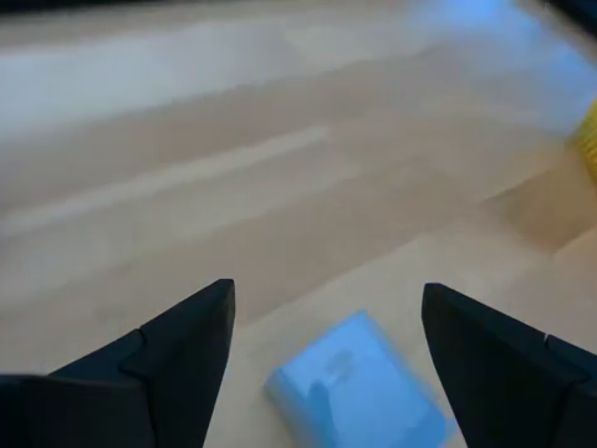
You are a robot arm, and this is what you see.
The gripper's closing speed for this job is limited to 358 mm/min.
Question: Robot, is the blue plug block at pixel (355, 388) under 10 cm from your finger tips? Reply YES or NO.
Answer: YES.

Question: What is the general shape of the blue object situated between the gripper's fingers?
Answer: A rectangular block

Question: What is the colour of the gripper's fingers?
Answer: Black

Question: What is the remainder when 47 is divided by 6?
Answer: Five

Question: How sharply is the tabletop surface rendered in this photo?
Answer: The tabletop appears soft and blurred rather than sharply focused.

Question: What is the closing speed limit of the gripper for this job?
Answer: The closing speed limit is 358 mm/min.

